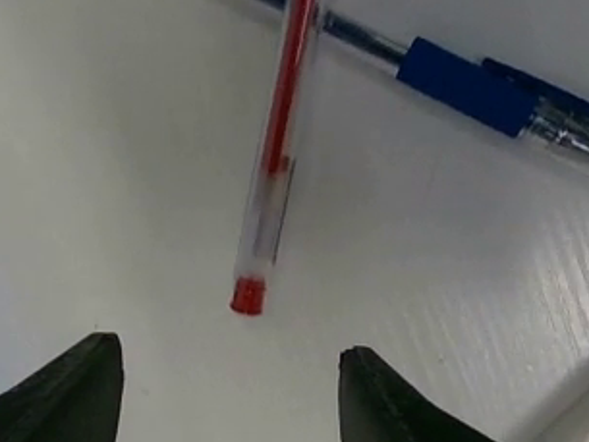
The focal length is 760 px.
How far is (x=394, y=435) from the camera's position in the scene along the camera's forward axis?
0.312 ft

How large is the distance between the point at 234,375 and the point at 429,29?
0.348 feet

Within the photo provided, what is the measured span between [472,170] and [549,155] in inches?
0.67

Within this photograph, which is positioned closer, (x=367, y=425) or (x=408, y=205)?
(x=367, y=425)

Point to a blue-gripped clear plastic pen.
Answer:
[460, 87]

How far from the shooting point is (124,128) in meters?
0.20

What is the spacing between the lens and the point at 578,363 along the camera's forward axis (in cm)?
18.5

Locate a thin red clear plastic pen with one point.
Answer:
(277,155)

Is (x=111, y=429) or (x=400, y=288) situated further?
(x=400, y=288)

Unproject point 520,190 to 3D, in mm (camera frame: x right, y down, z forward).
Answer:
(51, -7, 176)

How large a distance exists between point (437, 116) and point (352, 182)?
0.083ft

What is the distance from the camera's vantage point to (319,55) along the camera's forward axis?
0.18 meters

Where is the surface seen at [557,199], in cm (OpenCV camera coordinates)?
(5.9, -0.5, 17.5)

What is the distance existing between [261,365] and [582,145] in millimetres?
100

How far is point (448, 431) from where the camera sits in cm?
9.7

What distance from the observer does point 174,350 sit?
215 mm

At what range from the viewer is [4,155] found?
0.688ft

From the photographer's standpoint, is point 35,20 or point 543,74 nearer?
point 543,74

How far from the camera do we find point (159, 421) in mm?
225
